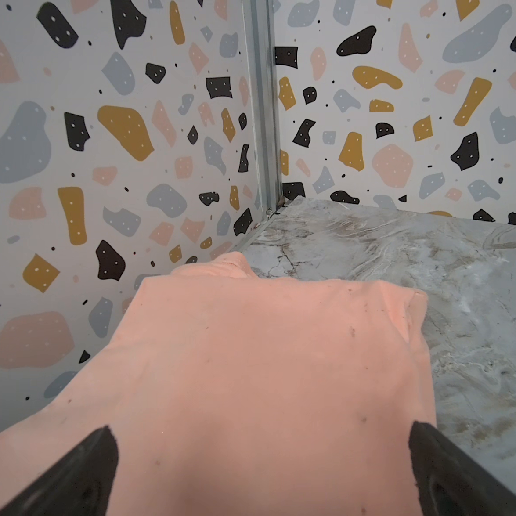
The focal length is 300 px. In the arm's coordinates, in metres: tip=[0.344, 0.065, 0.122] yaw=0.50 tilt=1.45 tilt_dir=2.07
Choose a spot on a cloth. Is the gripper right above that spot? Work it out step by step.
Cloth: at (258, 388)
Where the gripper would land: (269, 511)
Error right in the image ≈ -0.004 m
Error up in the image ≈ 0.050 m
Image right, in the arm's axes = (cos(yaw), sin(yaw)) = (cos(0.50), sin(0.50)) = (0.878, 0.479)
Image up, in the arm's axes = (-sin(yaw), cos(yaw)) = (-0.479, 0.878)
Move = error right * image right + error up * image up = -0.004 * (0.878, 0.479) + 0.050 * (-0.479, 0.878) = (-0.027, 0.042) m
Target = tip + move = (0.344, 0.065) + (-0.027, 0.042) = (0.317, 0.107) m
Distance to move = sqrt((-0.027)^2 + 0.042^2) = 0.050 m
Lined up (within 0.02 m)? 0.050 >= 0.02, so no
